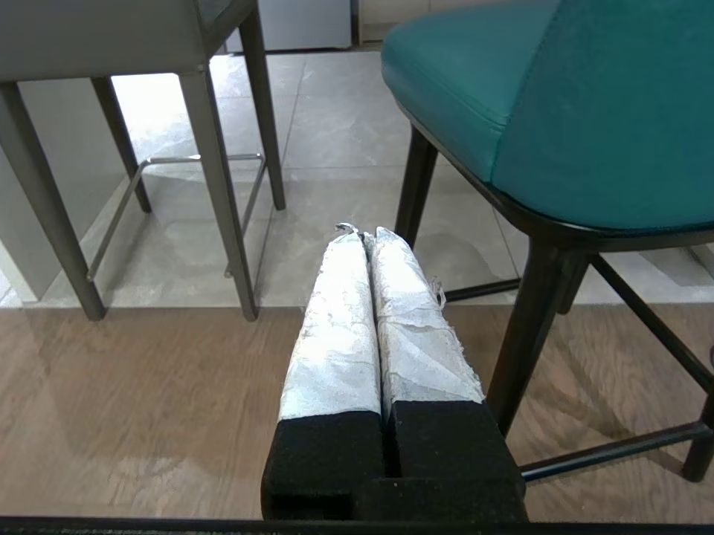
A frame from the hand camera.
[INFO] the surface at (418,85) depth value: 19 inches
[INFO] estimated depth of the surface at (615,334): 38 inches
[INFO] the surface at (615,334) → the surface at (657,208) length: 29 inches
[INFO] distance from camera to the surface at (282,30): 88 inches
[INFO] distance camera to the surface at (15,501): 28 inches
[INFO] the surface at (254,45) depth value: 39 inches
